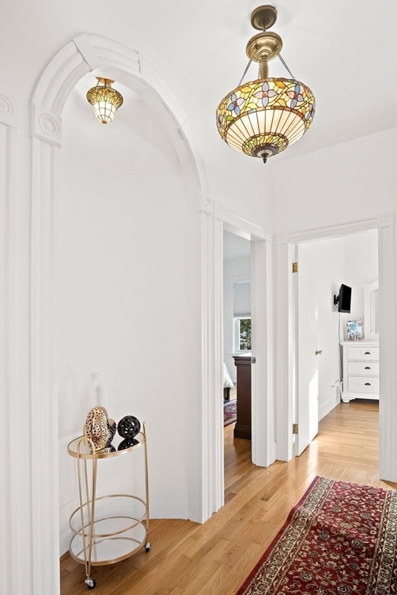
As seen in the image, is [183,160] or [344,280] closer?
[183,160]

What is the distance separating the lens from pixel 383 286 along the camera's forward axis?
3.05 meters

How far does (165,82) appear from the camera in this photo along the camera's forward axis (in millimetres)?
2226

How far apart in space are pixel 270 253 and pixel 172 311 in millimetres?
1446

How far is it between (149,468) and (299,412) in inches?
68.0

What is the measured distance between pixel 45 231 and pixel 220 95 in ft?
5.48

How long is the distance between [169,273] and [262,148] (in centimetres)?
108

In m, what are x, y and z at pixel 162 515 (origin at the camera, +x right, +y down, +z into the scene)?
(-0.24, 1.46, 2.49)

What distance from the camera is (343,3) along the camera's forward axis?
1.81 meters

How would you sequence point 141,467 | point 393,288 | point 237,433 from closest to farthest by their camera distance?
point 141,467 < point 393,288 < point 237,433

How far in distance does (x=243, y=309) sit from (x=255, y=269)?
178 inches

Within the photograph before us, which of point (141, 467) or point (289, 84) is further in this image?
point (141, 467)

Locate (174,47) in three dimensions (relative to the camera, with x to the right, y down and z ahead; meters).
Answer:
(-0.13, -1.40, 2.06)

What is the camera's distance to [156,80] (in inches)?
83.6

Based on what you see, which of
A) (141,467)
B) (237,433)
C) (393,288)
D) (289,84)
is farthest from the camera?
(237,433)

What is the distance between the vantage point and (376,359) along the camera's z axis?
5.76m

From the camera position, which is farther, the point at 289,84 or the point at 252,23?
the point at 252,23

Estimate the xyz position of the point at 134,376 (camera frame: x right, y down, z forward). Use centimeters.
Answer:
(-42, 53, 247)

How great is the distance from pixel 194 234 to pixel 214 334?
707 millimetres

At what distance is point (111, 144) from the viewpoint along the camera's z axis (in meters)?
2.41

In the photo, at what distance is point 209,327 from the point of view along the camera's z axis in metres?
2.55

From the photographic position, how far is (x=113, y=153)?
242 cm

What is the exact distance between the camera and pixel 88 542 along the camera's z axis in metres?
2.03
